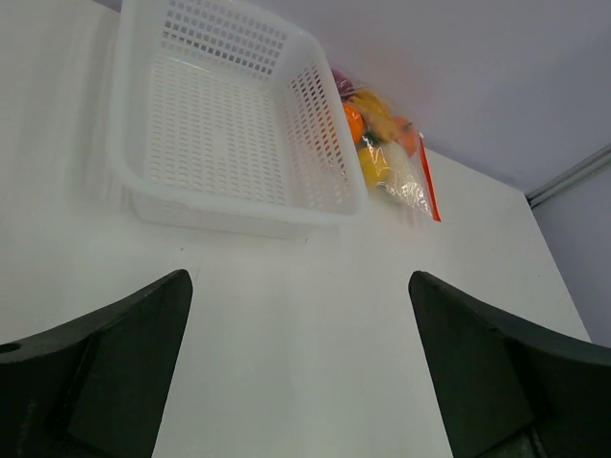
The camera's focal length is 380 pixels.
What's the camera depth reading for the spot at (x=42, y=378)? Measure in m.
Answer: 0.065 metres
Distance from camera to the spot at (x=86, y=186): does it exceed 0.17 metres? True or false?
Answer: true
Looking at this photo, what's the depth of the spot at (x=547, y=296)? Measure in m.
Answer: 0.719 metres
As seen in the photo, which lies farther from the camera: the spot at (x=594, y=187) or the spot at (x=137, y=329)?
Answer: the spot at (x=594, y=187)
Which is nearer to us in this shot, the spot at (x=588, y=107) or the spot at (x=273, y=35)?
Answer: the spot at (x=273, y=35)
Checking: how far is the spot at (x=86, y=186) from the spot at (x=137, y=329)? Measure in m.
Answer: 0.334 metres
